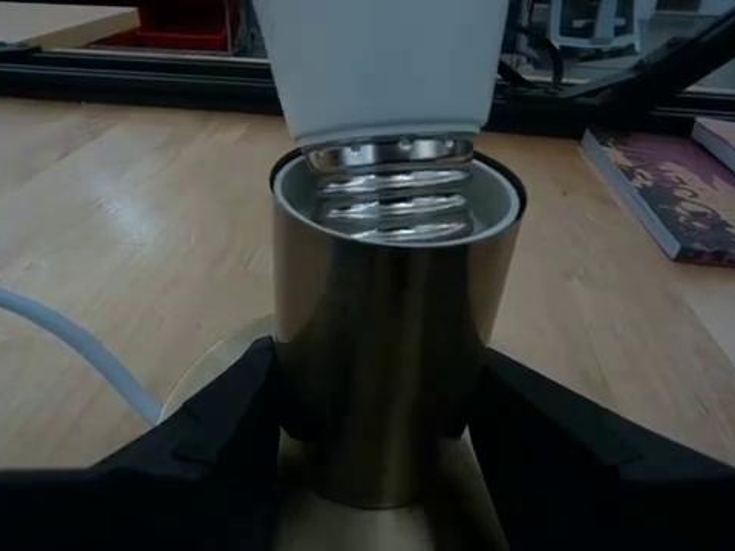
If I drew a straight line from the metal socket cylinder located at 397,352 to the point at 248,521, how long would it be in cm? Reply in plain English.
=> About 3.4 centimeters.
If I drew a straight line from the point at 141,276 to the point at 152,196, how long would it be in cm? Reply in plain English.
=> About 7.0 centimeters.
If I drew a straight line from the point at 160,355 to the point at 671,285, how long would it be in cm? Reply in plain English.
=> About 19.1 centimeters.
If I drew a straight line from the point at 674,349 to the point at 314,256, how long would it be in cm? Reply in plain English.
=> About 15.0 centimeters.
What distance separates the point at 152,196 from the camera in cm? Reply in plain English.
=> Somewhere near 23.6 centimeters.
